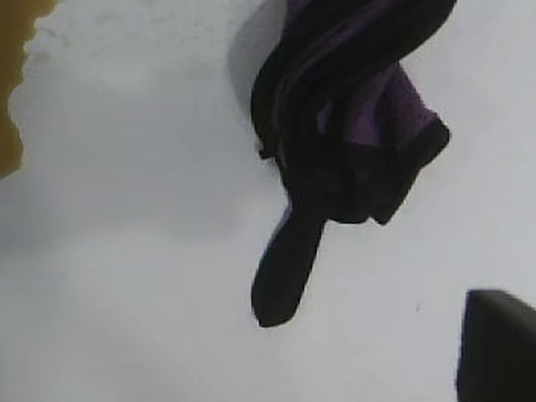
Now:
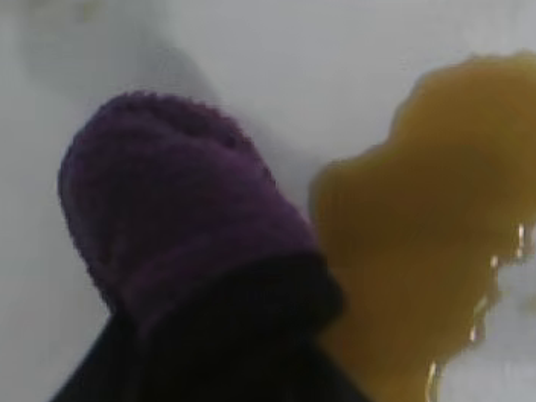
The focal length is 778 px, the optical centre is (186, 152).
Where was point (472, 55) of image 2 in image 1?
out of view
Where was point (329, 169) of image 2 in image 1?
out of view
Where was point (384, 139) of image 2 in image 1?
out of view
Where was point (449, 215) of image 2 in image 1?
out of view
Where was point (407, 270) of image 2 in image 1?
out of view
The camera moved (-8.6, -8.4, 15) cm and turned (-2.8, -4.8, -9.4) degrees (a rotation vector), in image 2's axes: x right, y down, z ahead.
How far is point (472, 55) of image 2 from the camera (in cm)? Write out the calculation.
In image 1: out of view, so can't triangulate
Depth ~ 14.6 cm
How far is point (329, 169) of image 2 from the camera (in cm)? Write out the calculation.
In image 1: out of view, so can't triangulate
Depth ~ 15.5 cm
